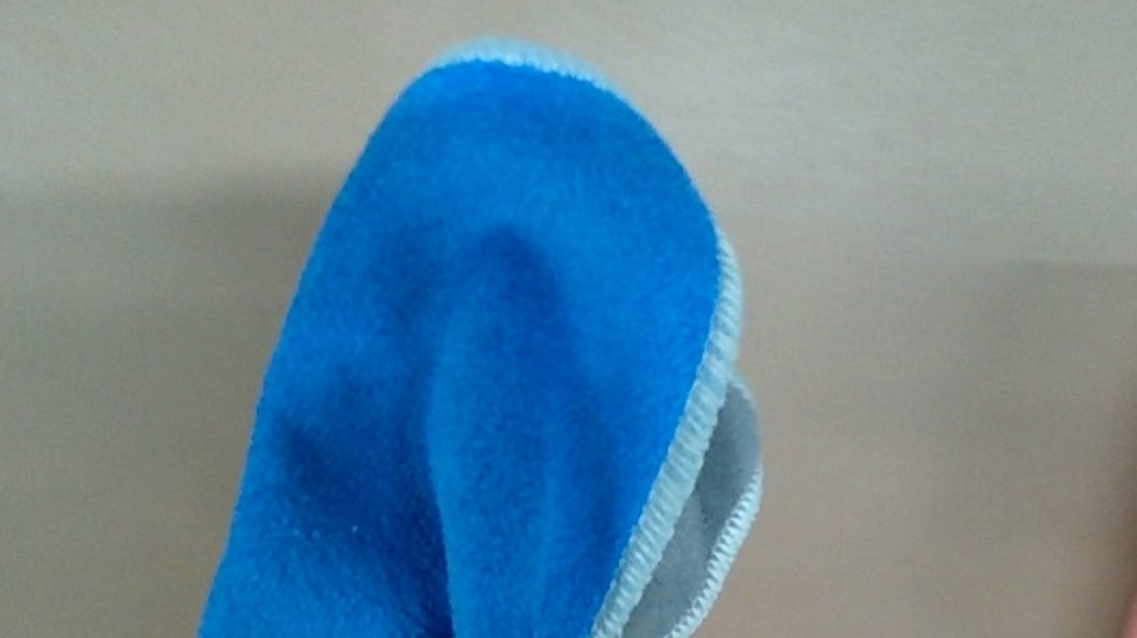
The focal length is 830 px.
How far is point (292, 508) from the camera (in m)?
0.167
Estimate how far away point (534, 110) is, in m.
0.167
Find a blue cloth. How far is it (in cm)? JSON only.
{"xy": [502, 371], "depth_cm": 15.3}
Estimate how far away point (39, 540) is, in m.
0.430
